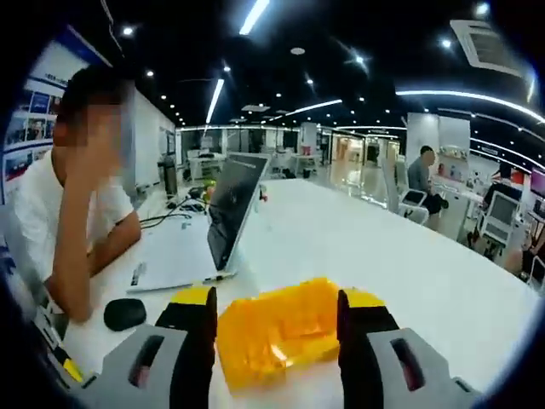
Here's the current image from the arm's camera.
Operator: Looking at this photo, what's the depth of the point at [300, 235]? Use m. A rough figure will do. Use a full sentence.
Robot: The distance from the camera to the point at [300, 235] is 0.55 meters.
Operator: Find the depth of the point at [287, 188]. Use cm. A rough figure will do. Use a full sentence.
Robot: The point at [287, 188] has a depth from the camera of 113 centimeters.
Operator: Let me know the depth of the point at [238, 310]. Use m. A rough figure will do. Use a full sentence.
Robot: The point at [238, 310] has a depth from the camera of 0.20 meters.
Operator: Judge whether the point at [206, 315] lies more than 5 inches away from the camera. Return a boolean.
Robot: False
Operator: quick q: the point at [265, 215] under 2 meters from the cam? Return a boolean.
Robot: True
